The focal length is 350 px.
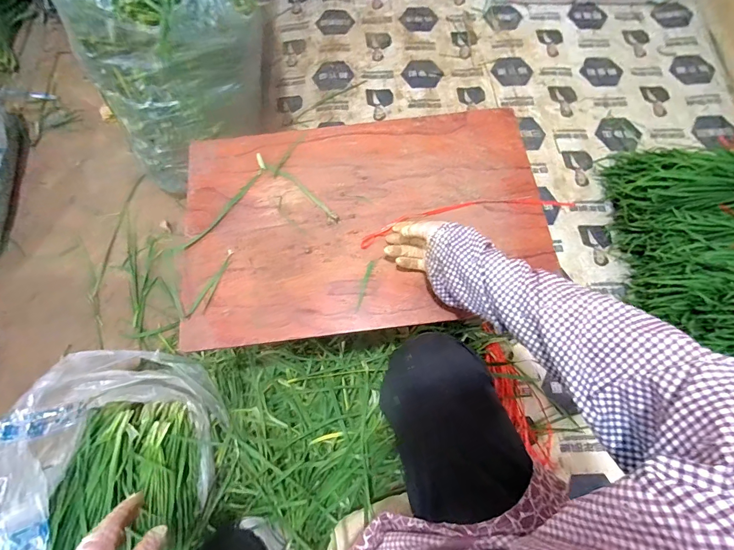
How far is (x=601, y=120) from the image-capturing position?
1047 mm

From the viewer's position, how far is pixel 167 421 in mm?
711

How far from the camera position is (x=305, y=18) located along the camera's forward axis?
1238mm

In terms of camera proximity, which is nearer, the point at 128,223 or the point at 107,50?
the point at 107,50

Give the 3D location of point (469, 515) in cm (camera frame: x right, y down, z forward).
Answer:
(10.6, 24.9, 36.5)

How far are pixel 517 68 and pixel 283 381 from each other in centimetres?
115.9

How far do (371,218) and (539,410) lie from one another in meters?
0.594

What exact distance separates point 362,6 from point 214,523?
1537 mm

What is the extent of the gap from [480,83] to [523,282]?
950 mm

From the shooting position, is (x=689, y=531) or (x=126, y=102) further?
(x=126, y=102)

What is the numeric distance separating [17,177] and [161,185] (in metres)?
0.496

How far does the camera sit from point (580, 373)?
348 millimetres

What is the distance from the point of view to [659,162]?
88.2 centimetres

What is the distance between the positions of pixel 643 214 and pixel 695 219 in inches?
4.38

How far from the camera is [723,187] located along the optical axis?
84.4 centimetres

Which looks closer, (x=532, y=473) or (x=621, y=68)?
(x=532, y=473)

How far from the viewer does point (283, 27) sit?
1230mm

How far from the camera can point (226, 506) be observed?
69.1 centimetres

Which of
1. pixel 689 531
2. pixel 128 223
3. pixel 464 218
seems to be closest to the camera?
pixel 689 531

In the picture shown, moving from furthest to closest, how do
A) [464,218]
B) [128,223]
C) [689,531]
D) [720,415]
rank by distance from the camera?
1. [128,223]
2. [464,218]
3. [720,415]
4. [689,531]

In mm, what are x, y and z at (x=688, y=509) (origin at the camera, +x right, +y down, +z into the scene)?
(185, 135, 204)

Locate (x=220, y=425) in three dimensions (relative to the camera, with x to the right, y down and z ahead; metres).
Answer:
(-0.307, 0.314, 0.740)

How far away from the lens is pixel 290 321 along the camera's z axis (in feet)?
1.742
